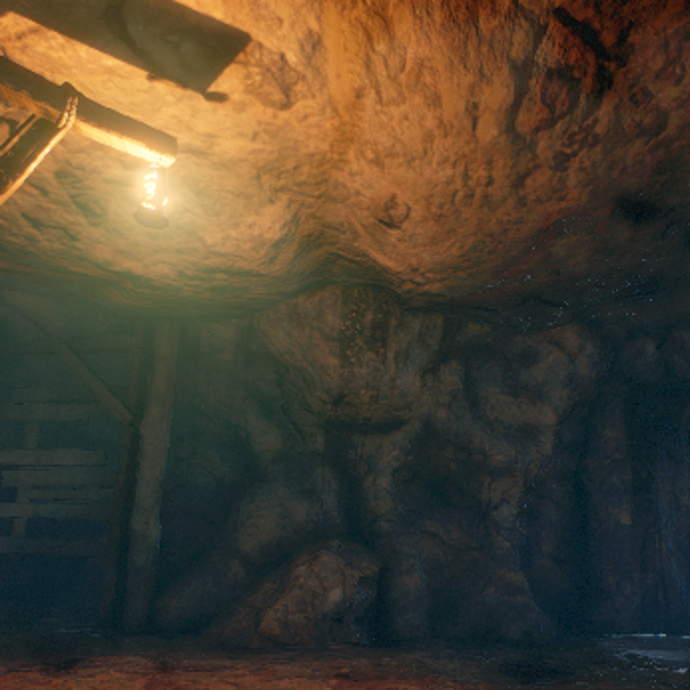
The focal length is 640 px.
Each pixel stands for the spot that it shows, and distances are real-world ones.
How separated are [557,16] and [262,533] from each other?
294 inches

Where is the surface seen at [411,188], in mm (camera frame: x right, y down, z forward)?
(684, -1459, 6498)

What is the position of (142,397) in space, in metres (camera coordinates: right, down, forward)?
(-2.89, 0.85, 9.85)

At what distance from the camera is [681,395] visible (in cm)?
1124

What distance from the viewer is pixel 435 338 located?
9.67m

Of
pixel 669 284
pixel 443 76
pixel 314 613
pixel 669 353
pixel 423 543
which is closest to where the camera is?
pixel 443 76

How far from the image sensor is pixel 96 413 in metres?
10.2

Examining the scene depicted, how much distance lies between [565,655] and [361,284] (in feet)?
18.2

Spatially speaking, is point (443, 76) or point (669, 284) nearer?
point (443, 76)

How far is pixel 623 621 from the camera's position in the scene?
386 inches

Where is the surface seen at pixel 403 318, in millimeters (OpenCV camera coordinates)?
(877, -337, 9326)

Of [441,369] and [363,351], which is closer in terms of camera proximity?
[363,351]

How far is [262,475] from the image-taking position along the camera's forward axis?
35.1 feet

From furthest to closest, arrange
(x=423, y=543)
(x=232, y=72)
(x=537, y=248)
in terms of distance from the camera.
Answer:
(x=423, y=543), (x=537, y=248), (x=232, y=72)

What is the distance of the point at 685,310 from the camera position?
961cm

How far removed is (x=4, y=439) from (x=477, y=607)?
8.43 m

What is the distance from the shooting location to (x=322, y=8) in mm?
5471

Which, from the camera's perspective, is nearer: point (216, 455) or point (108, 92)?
point (108, 92)

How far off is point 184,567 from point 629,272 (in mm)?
7587

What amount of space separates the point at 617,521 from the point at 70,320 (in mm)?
9855

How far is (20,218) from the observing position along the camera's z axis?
7330mm

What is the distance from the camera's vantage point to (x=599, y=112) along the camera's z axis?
5.45 m

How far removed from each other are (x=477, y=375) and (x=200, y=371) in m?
4.47
